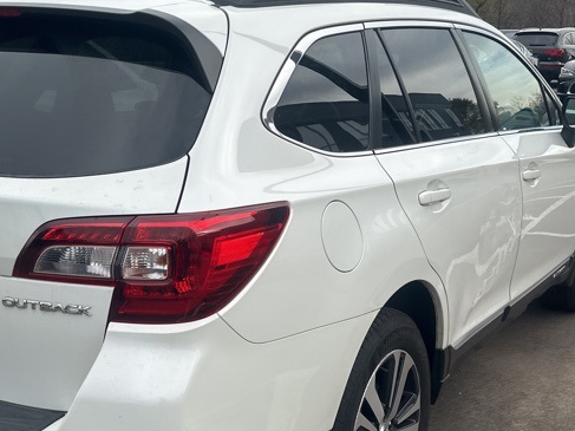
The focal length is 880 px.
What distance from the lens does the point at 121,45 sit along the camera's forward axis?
7.55ft

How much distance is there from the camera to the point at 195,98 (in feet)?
7.28

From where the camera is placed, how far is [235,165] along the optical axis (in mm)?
2186

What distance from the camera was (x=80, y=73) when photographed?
89.5 inches

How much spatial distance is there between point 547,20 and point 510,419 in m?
64.7

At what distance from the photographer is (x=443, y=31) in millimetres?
3644

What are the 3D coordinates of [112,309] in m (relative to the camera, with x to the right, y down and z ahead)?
(-0.40, 0.22, 1.98)

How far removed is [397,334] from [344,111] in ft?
2.31

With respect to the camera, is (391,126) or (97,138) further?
(391,126)

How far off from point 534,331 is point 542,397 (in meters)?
0.95

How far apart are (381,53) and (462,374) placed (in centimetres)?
199

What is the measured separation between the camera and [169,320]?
1.99 m

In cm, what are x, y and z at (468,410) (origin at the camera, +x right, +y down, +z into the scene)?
(81, 88, 404)

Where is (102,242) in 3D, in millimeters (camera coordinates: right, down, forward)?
(-424, 62, 1980)

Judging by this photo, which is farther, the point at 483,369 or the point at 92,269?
the point at 483,369

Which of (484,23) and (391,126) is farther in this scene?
(484,23)

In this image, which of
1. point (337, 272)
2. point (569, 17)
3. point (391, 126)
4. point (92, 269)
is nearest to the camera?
point (92, 269)

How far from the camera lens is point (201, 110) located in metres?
2.21

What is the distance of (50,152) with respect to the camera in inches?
84.0

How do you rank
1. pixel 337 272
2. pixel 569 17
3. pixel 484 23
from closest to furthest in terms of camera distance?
pixel 337 272, pixel 484 23, pixel 569 17

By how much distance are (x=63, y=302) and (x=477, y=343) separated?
6.73 feet

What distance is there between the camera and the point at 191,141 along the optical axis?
2.15m

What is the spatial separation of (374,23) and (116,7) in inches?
43.3
